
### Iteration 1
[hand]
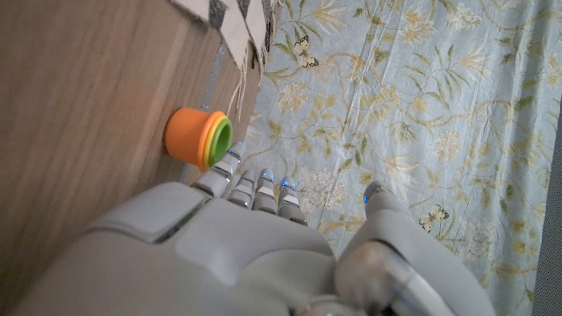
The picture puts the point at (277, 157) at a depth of 20 inches.

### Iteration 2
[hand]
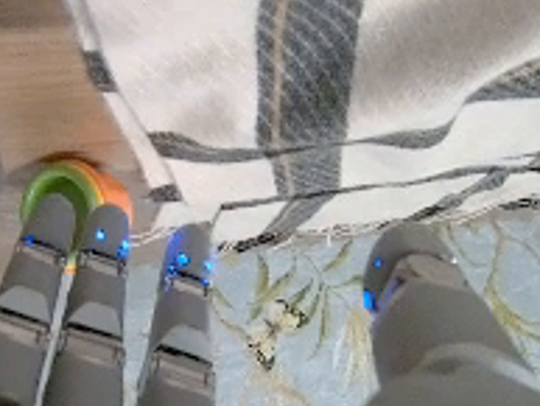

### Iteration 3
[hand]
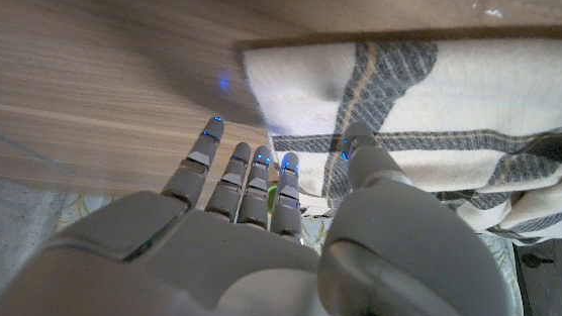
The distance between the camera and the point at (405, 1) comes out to 4 inches.
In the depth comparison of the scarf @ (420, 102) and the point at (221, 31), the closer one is the point at (221, 31).
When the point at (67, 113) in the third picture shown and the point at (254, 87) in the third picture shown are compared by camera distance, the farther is the point at (67, 113) in the third picture shown.
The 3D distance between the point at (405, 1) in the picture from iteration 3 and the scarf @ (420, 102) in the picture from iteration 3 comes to 3 inches.
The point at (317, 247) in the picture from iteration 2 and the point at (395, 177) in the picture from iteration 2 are 15 inches apart.
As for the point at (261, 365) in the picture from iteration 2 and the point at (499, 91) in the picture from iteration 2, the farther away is the point at (261, 365) in the picture from iteration 2.
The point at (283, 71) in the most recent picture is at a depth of 6 inches.
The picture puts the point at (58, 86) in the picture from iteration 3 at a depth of 7 inches.
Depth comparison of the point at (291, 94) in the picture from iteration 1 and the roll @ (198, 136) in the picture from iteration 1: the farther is the point at (291, 94) in the picture from iteration 1.
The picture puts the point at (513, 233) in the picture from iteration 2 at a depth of 37 inches.
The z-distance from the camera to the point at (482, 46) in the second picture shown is 11 inches.
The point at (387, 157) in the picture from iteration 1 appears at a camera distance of 20 inches.
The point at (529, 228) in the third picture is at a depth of 15 inches.
